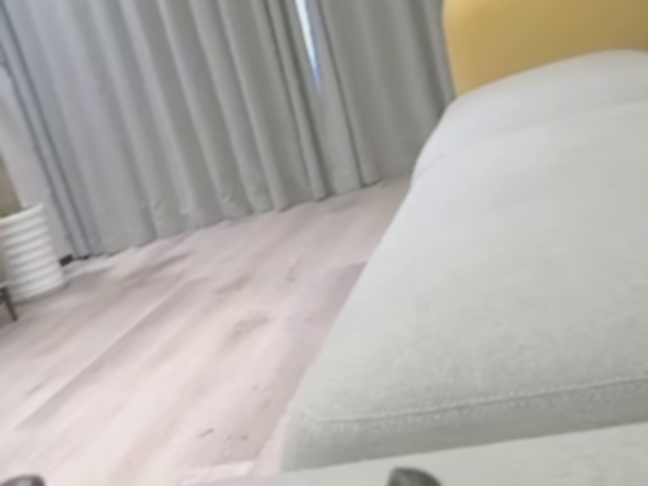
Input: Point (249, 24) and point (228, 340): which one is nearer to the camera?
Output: point (228, 340)
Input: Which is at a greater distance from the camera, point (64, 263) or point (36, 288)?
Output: point (64, 263)
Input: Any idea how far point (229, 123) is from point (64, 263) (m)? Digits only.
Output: 1.07
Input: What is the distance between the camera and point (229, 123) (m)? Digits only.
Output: 3.83
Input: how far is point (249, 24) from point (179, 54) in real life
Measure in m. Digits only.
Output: 0.34
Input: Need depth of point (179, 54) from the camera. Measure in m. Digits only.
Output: 3.81
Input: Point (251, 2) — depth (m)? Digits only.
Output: 3.70
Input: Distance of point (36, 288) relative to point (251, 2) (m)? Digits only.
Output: 1.47
